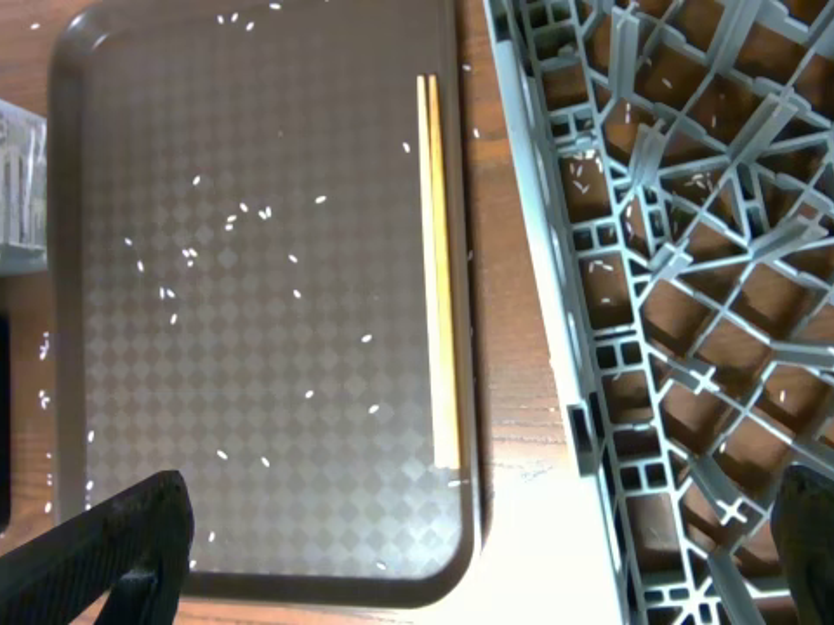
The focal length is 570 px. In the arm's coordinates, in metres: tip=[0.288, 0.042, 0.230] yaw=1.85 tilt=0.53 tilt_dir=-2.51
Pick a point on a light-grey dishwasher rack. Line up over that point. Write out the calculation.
Light-grey dishwasher rack: at (770, 261)
Going straight down, the gripper lands at: (557, 418)
Offset right in the picture ≈ 0.105 m
Offset up in the picture ≈ 0.074 m
Picture right, in the arm's axes = (cos(yaw), sin(yaw)) = (cos(1.85), sin(1.85)) = (-0.276, 0.961)
Picture up, in the arm's axes = (-sin(yaw), cos(yaw)) = (-0.961, -0.276)
Move = offset right × picture right + offset up × picture up = 0.105 × (-0.276, 0.961) + 0.074 × (-0.961, -0.276) = (-0.100, 0.080) m
Target = tip + move = (0.288, 0.042) + (-0.100, 0.080) = (0.188, 0.122) m
Distance to move = √((-0.100)² + 0.080²) = 0.128 m
Lined up before moving (within 0.02 m)? 0.128 ≥ 0.02, so no
